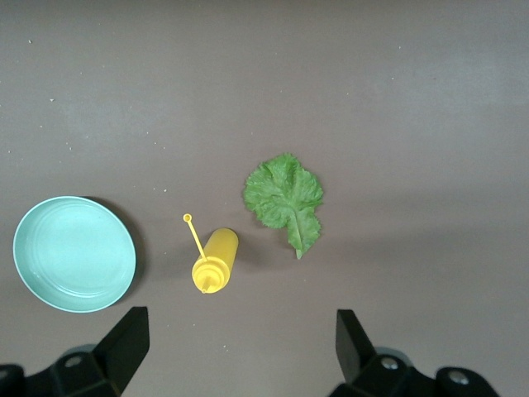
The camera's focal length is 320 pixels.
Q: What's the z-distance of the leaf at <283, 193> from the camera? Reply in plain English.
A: 51.6 centimetres.
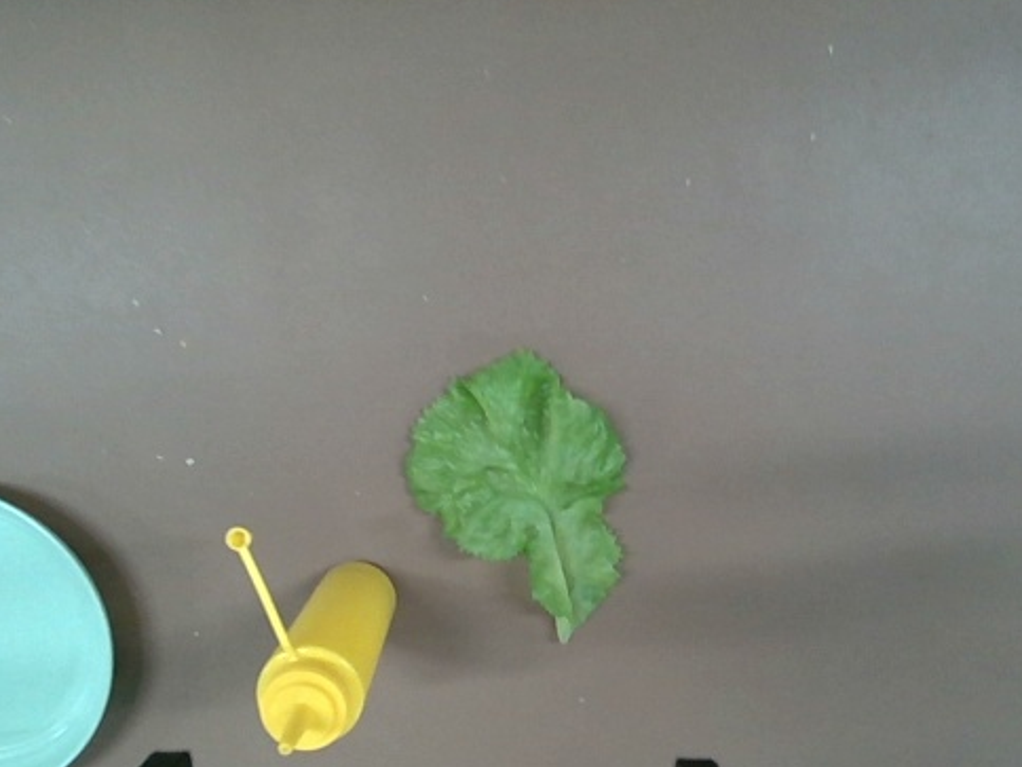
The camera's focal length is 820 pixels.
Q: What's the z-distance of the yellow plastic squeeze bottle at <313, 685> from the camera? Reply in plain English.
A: 35.0 centimetres.
